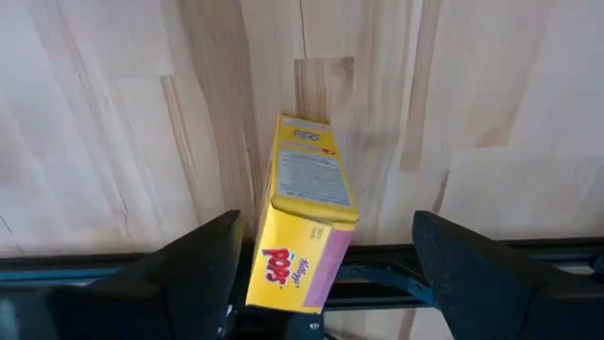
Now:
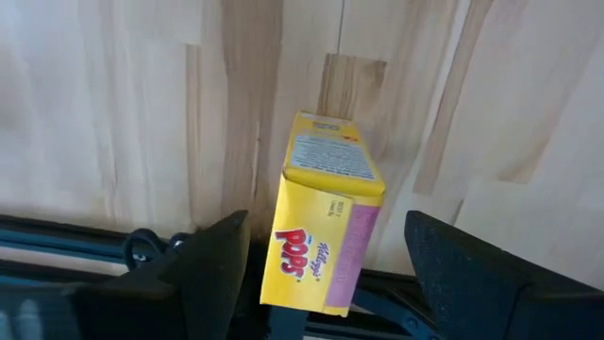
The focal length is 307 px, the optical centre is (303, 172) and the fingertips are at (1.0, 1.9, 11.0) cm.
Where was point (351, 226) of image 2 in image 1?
[329, 246]
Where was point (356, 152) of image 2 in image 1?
[335, 171]
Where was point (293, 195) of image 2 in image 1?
[280, 222]
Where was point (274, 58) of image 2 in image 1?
[245, 72]
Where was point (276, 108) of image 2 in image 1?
[258, 117]
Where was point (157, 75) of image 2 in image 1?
[139, 108]
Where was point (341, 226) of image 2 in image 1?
[320, 246]
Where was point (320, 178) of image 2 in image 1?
[304, 206]
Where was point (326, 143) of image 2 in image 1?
[307, 160]
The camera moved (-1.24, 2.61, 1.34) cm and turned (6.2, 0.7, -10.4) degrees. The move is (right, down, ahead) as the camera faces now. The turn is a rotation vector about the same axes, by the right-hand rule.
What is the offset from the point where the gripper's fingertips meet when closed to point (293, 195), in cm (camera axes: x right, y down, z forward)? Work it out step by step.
Same point in image 1: (280, 222)
Lens distortion: small
Corrected for the turn = (280, 222) rotated by (-6.2, -0.7, 10.4) degrees = (264, 251)
Parallax in y = 251 - 195 = 56 px
Pixels from centre = 251 - 172 = 79 px
Depth = (focal length * move down - pixels from centre * move ahead) / parallax = (307 * 2.61 - 79 * 1.34) / 56 = (801.27 - 105.86) / 56 = 695.41 / 56 = 12.4 cm
Right of the camera = (x - centre x) * depth / focal length = (293 - 303) * 12.4 / 307 = -0.4 cm
Down from the camera = (y - centre y) * depth / focal length = (195 - 172) * 12.4 / 307 = 0.9 cm
Offset = (right, down, depth) - fingertips = (-0.4, 0.9, 12.4) - (1.0, 1.9, 11.0) = (-1.4, -1.0, 1.4) cm
Between the fingers? no
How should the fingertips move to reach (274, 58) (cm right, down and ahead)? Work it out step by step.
Same point in image 1: (245, 72)
Lens distortion: small
Corrected for the turn = (245, 72) rotated by (-6.2, -0.7, 10.4) degrees = (258, 99)
Parallax in y = 99 - 58 = 41 px
Pixels from centre = 99 - 172 = -73 px
Depth = (focal length * move down - pixels from centre * move ahead) / parallax = (307 * 2.61 - (-73) * 1.34) / 41 = (801.27 - (-97.82)) / 41 = 899.09 / 41 = 21.9 cm
Right of the camera = (x - centre x) * depth / focal length = (274 - 303) * 21.9 / 307 = -2.1 cm
Down from the camera = (y - centre y) * depth / focal length = (58 - 172) * 21.9 / 307 = -8.1 cm
Offset = (right, down, depth) - fingertips = (-2.1, -8.1, 21.9) - (1.0, 1.9, 11.0) = (-3.1, -10.0, 10.9) cm
Between the fingers? no
